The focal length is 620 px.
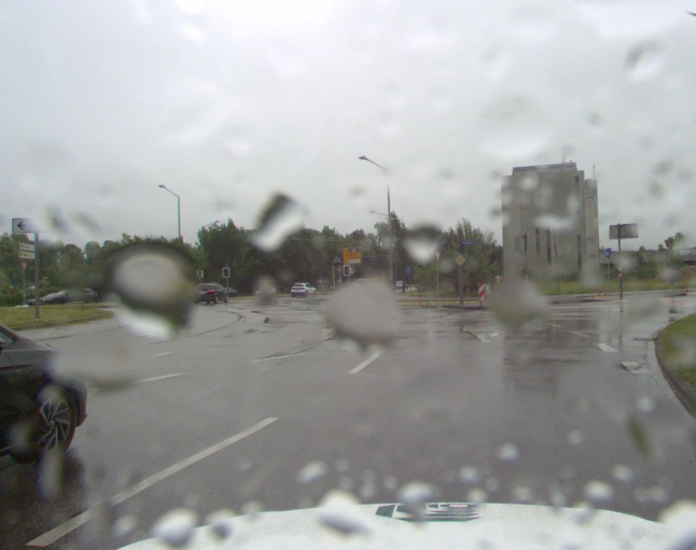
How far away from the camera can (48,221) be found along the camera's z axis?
2077 centimetres

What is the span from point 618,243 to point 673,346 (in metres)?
24.8

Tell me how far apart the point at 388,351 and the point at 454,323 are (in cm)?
1692

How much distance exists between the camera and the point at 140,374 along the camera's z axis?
382 inches

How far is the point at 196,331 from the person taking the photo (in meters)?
17.5

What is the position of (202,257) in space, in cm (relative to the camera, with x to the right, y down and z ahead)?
(-1788, -224, 8114)

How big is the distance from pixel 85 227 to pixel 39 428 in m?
17.3

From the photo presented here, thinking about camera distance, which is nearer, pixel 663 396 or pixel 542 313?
pixel 663 396

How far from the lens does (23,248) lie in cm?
4972

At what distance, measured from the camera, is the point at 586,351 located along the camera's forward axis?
441 inches

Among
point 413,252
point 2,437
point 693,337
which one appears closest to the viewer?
point 2,437

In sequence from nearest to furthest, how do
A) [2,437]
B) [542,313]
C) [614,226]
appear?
[2,437] → [542,313] → [614,226]

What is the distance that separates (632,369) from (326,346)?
6.15 m

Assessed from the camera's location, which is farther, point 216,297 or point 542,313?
point 216,297

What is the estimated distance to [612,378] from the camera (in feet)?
27.5

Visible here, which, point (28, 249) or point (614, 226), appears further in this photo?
point (28, 249)

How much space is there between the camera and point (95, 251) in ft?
69.7

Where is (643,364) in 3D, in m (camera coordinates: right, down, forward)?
(4.73, 1.42, 9.44)

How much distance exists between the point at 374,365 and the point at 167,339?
6968 millimetres

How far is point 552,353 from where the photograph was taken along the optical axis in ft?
35.8

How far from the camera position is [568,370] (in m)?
8.94

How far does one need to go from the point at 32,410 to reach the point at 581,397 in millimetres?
5523

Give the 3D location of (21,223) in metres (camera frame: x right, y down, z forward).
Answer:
(-10.01, -1.61, 20.66)
